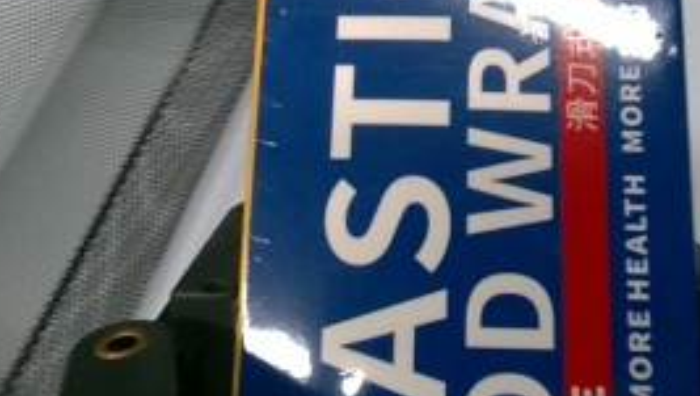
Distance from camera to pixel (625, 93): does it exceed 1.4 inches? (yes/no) yes
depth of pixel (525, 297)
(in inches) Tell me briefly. Somewhere near 2.5 inches.
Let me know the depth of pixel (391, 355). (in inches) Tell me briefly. 2.5 inches from the camera.
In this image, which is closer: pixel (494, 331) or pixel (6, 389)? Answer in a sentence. It looks like pixel (494, 331) is nearer.
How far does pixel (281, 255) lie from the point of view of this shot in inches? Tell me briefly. Estimated at 2.7 inches.
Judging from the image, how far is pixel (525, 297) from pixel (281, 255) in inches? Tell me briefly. Best guess: 1.1 inches.
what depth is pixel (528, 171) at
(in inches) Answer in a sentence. The depth is 2.5 inches.
